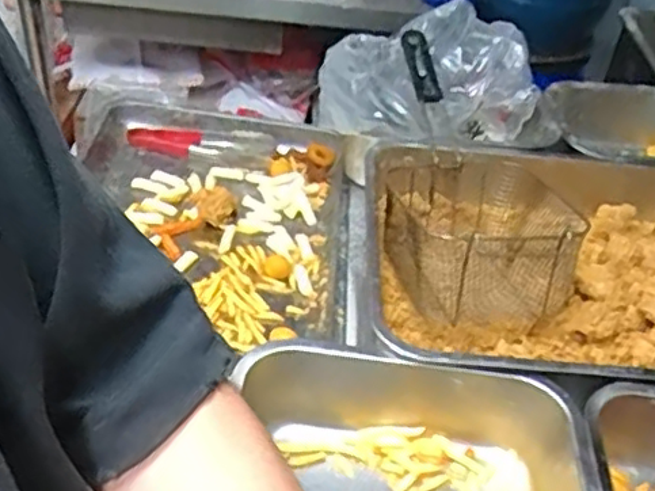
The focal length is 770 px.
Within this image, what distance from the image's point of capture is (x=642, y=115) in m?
1.139

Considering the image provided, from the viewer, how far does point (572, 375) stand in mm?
710

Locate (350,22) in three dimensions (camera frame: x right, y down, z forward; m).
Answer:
(0.050, -0.475, 1.663)

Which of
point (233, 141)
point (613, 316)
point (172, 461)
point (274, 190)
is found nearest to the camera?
point (172, 461)

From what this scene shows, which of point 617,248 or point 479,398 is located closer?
point 479,398

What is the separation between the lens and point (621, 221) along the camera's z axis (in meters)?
1.003

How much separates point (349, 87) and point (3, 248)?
801 mm

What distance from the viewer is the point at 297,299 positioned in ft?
3.208

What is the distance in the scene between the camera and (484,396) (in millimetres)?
722

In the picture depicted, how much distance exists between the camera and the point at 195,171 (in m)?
1.196

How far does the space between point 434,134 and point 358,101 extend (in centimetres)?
11.7

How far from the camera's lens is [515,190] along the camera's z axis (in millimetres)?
964

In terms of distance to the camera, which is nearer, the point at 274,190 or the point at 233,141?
the point at 274,190

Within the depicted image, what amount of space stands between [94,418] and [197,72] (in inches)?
71.93

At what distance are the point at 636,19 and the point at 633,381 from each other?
1.154 metres

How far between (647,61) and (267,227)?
90.1 cm

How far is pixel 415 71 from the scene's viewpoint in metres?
1.043

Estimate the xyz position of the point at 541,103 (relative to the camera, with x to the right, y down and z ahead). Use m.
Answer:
(0.301, -0.198, 1.090)

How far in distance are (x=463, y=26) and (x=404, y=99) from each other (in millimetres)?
150

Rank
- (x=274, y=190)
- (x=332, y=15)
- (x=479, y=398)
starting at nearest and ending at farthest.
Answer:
(x=479, y=398) → (x=274, y=190) → (x=332, y=15)

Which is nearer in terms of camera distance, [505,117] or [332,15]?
[505,117]

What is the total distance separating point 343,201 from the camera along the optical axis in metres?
1.112

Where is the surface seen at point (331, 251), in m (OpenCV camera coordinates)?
(0.006, 0.009, 1.030)
